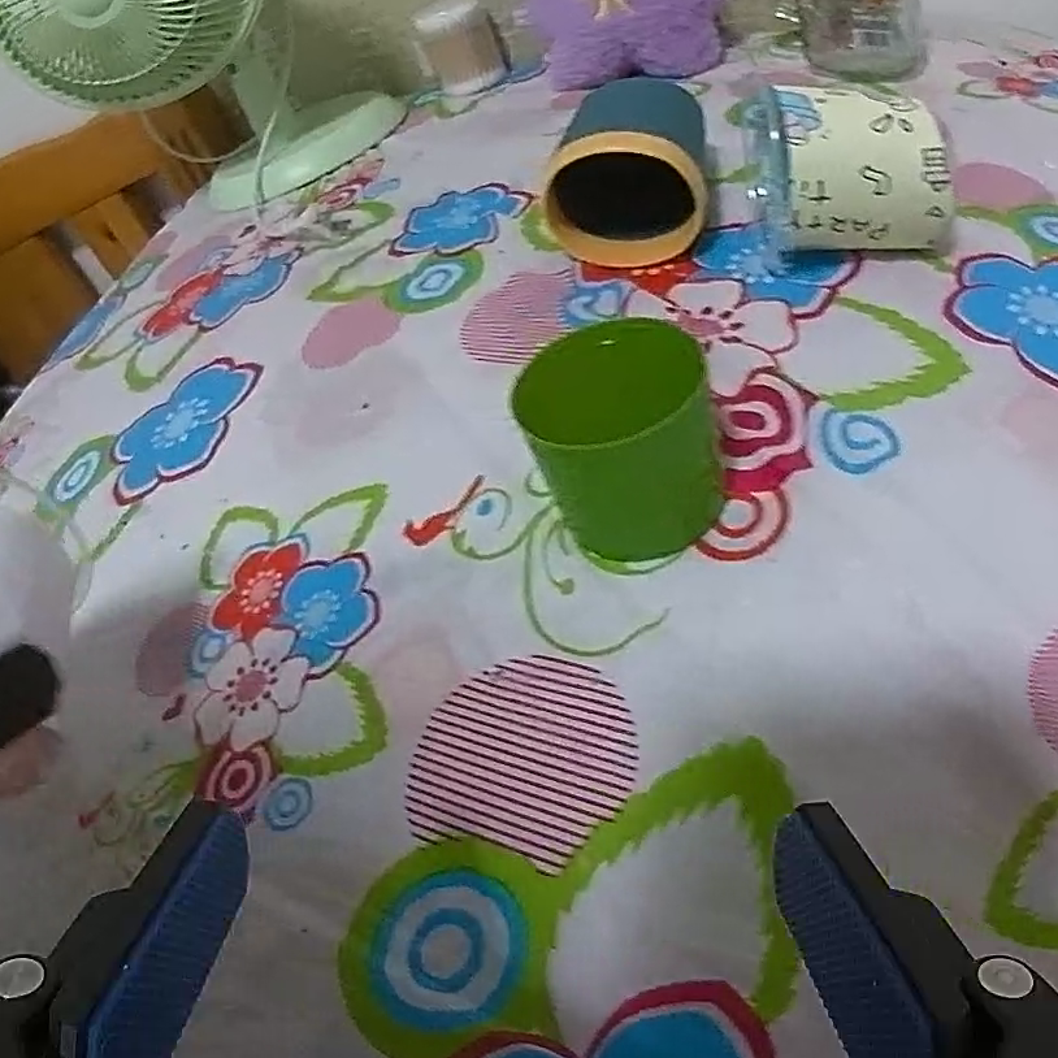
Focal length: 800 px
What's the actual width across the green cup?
Approximately 4.6 centimetres.
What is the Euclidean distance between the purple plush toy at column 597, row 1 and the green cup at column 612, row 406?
Approximately 37.8 centimetres.
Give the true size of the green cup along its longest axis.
Approximately 6.7 centimetres.
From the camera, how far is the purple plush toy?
Approximately 40.7 centimetres.
